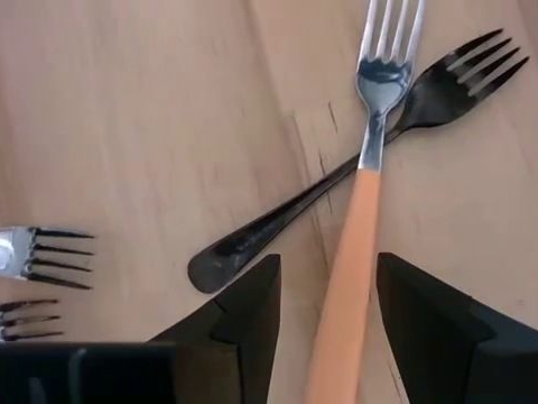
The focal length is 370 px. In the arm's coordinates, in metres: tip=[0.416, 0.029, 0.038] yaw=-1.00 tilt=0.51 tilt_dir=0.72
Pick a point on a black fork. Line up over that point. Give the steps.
Black fork: at (330, 182)
Where the gripper would land: (332, 263)
Offset right in the image: about -0.001 m
Offset up in the image: about 0.034 m
Image right, in the arm's axes = (cos(yaw), sin(yaw)) = (cos(-1.00), sin(-1.00)) = (0.540, -0.841)
Image up, in the arm's axes = (-sin(yaw), cos(yaw)) = (0.841, 0.540)
Move = offset right * image right + offset up * image up = -0.001 * (0.540, -0.841) + 0.034 * (0.841, 0.540) = (0.028, 0.019) m
Goal = tip + move = (0.416, 0.029) + (0.028, 0.019) = (0.444, 0.048) m
Distance to move = sqrt(0.028^2 + 0.019^2) = 0.034 m
Lined up already (within 0.02 m)? 0.034 >= 0.02, so no
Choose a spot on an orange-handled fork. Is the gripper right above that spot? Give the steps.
Orange-handled fork: at (360, 213)
Where the gripper would land: (332, 263)
Offset right in the image: about 0.012 m
Offset up in the image: about 0.020 m
Image right, in the arm's axes = (cos(yaw), sin(yaw)) = (cos(-1.00), sin(-1.00)) = (0.540, -0.841)
Image up, in the arm's axes = (-sin(yaw), cos(yaw)) = (0.841, 0.540)
Move = offset right * image right + offset up * image up = 0.012 * (0.540, -0.841) + 0.020 * (0.841, 0.540) = (0.023, 0.001) m
Goal = tip + move = (0.416, 0.029) + (0.023, 0.001) = (0.439, 0.030) m
Distance to move = sqrt(0.023^2 + 0.001^2) = 0.023 m
Lined up (within 0.02 m)? 0.023 >= 0.02, so no
